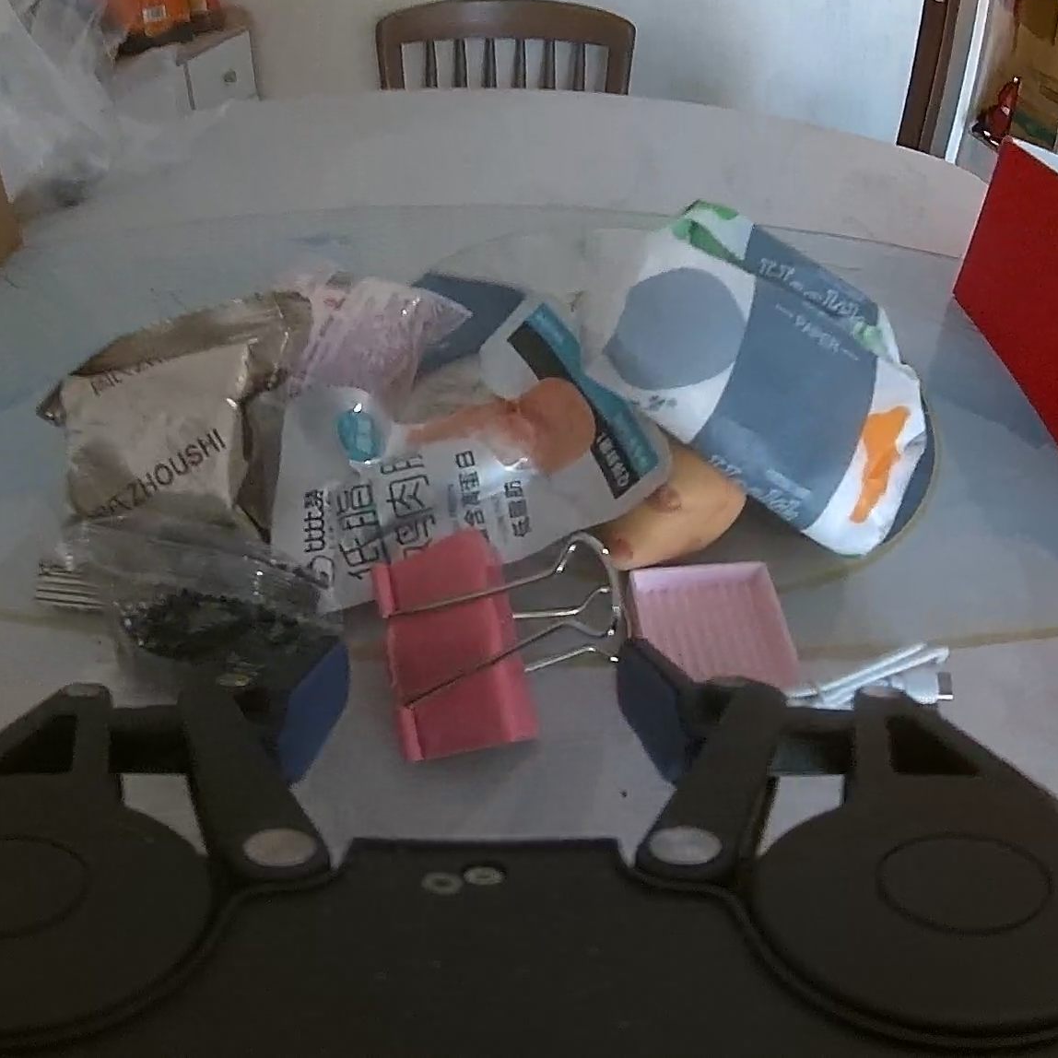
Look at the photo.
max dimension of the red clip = 50 mm
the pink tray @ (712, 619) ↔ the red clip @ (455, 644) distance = 74 mm
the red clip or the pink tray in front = the red clip
